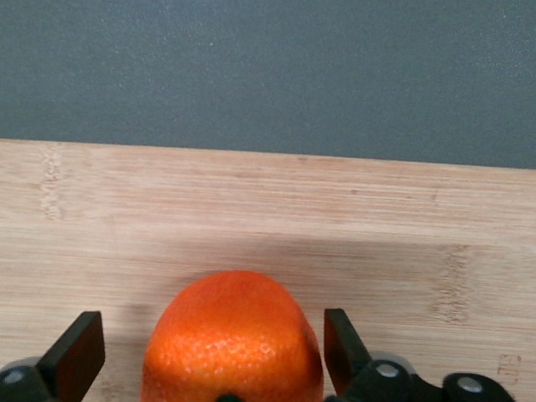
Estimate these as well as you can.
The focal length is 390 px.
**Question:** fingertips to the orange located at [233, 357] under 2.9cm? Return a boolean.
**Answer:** False

